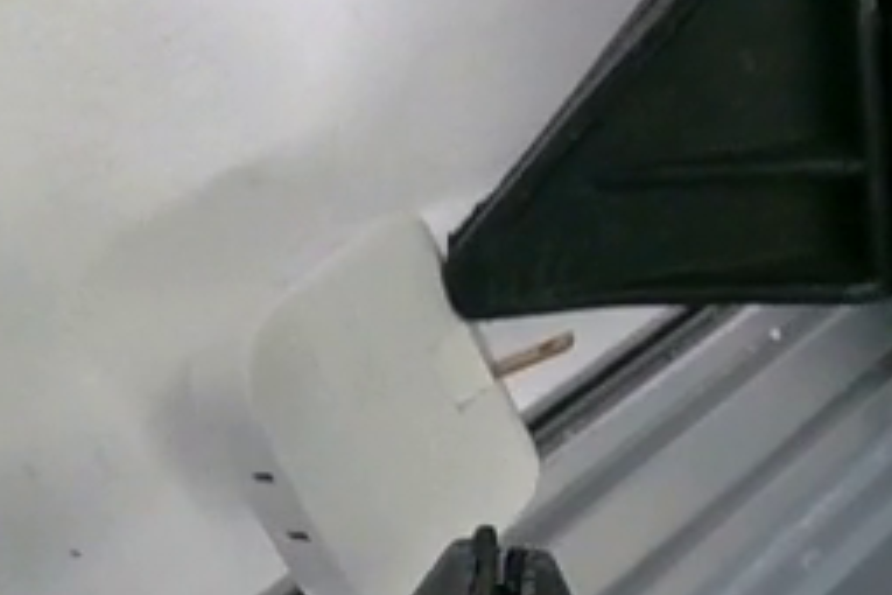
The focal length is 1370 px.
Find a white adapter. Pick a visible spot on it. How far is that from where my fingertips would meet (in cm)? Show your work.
Where the fingertips would meet: at (503, 574), depth ~ 14.9 cm
White adapter: at (379, 439), depth ~ 24.1 cm
Forward = object depth - fingertip depth = 24.1 - 14.9 = 9.2 cm
Right of the fingertips ~ -2.5 cm
Down from the fingertips ~ -1.3 cm
Distance = sqrt(forward**2 + right**2 + down**2) = sqrt(9.2**2 + (-2.5)**2 + (-1.3)**2) = 9.6 cm
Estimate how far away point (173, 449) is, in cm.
29.8
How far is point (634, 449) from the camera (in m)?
0.37
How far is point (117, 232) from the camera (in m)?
0.29
